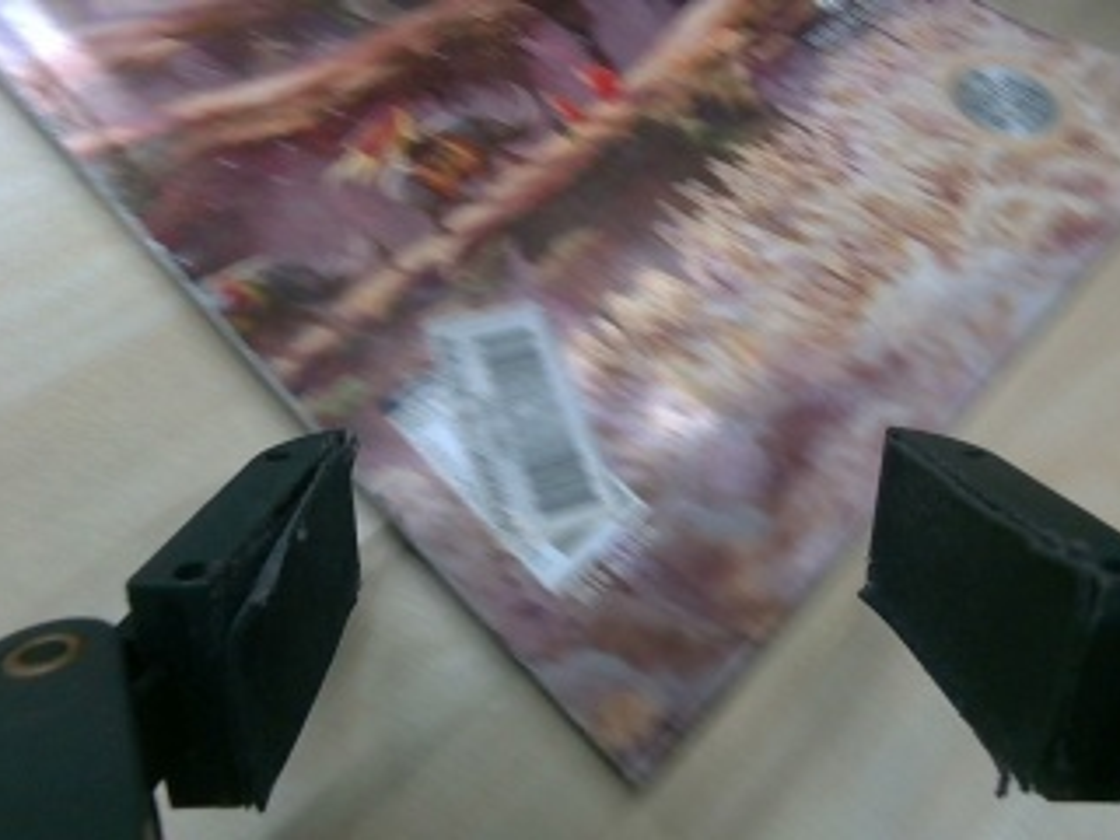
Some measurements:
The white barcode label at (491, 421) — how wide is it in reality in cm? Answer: ~2.4 centimeters.
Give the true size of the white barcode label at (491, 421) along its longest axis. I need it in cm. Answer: ~4.5 centimeters.
